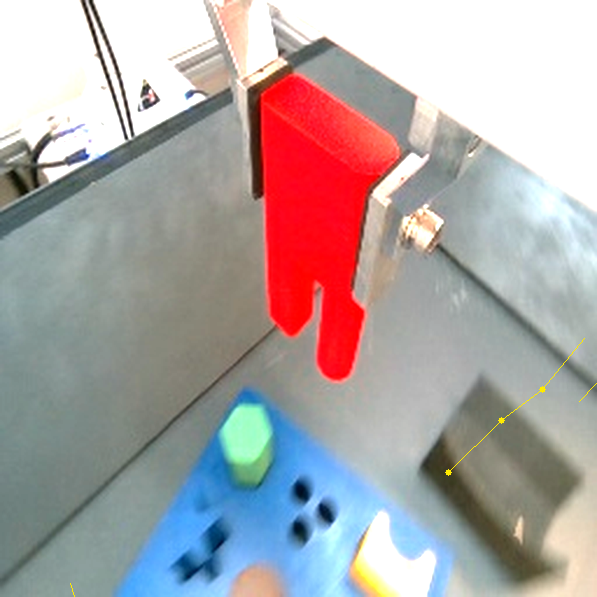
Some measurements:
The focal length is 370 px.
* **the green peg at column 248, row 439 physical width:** 42 millimetres.
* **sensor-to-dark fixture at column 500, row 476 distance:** 391 millimetres.
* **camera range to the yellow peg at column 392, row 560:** 269 millimetres.
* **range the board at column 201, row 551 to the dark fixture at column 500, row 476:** 314 millimetres.
